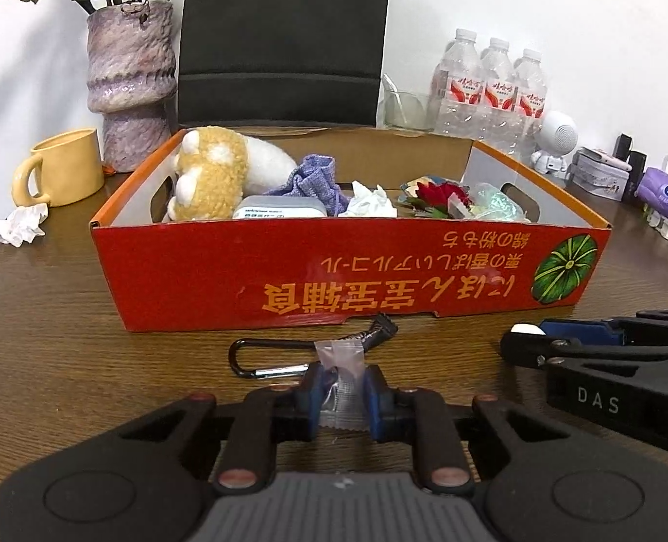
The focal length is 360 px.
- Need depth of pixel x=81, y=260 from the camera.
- 10.0 inches.
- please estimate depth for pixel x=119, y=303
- 7.0 inches.
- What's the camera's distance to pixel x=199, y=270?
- 6.8 inches.
